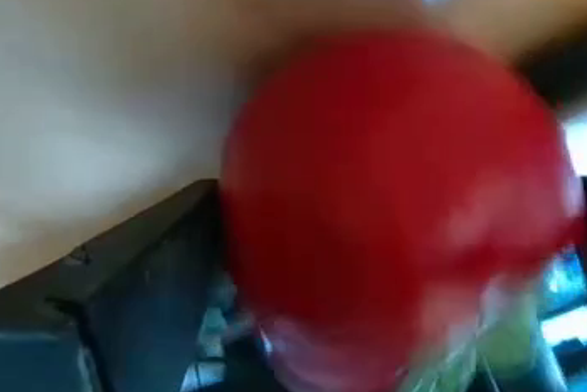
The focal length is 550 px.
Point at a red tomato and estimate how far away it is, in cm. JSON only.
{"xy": [402, 185], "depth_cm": 8.3}
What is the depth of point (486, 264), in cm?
8.4
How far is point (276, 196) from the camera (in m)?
0.089
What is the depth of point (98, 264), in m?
0.068
